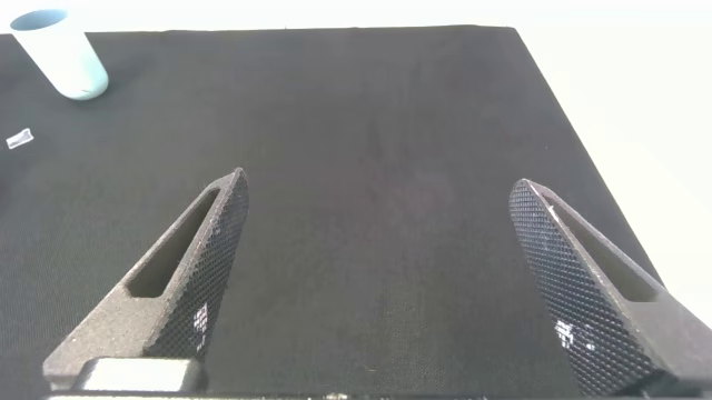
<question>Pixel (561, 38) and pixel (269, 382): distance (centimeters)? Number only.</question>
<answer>69.8</answer>
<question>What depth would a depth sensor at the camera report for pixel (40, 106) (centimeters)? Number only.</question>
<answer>50.3</answer>
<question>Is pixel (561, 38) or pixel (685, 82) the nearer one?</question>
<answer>pixel (685, 82)</answer>
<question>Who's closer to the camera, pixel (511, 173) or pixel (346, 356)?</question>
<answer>pixel (346, 356)</answer>
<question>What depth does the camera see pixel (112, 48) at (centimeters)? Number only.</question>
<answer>61.6</answer>
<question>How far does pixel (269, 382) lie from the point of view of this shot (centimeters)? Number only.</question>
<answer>26.1</answer>
